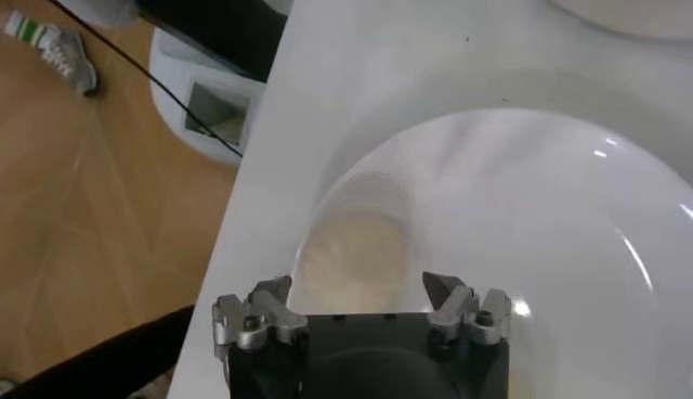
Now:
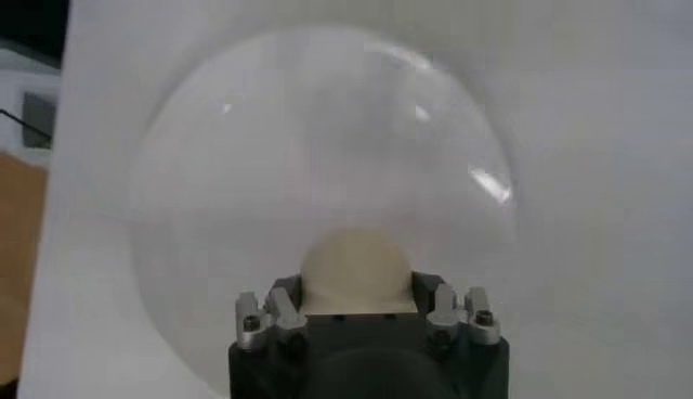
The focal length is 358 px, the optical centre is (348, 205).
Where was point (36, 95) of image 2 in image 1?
[203, 87]
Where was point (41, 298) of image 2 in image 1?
[199, 317]
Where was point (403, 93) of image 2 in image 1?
[622, 198]
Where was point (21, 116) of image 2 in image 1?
[187, 103]
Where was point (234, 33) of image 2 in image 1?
[431, 92]
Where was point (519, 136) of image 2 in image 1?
out of view
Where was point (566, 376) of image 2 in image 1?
out of view
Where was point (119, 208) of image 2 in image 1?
[281, 251]
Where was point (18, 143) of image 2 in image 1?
[182, 126]
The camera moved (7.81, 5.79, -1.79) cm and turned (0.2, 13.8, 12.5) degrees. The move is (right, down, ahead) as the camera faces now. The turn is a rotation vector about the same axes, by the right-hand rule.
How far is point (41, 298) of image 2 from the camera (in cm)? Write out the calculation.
In image 1: (199, 317)
Lens distortion: small
With the camera's turn undone = (199, 317) rotated by (-0.2, -13.8, -12.5) degrees = (119, 378)
Parallax in y = 378 - 298 = 80 px
Pixels from centre = 378 - 205 = 173 px
Depth = (focal length * move down - pixels from centre * move ahead) / parallax = (358 * 5.79 - 173 * (-1.79)) / 80 = (2072.82 - (-309.67)) / 80 = 2382.49 / 80 = 29.8 cm
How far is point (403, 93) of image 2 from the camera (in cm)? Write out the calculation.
In image 1: (622, 198)
Lens distortion: small
With the camera's turn undone = (622, 198) rotated by (-0.2, -13.8, -12.5) degrees = (499, 157)
Parallax in x = 499 - 403 = 96 px
Pixels from centre = 499 - 348 = 151 px
Depth = (focal length * move right - pixels from centre * move ahead) / parallax = (358 * 7.81 - 151 * (-1.79)) / 96 = (2795.98 - (-270.29)) / 96 = 3066.27 / 96 = 31.9 cm
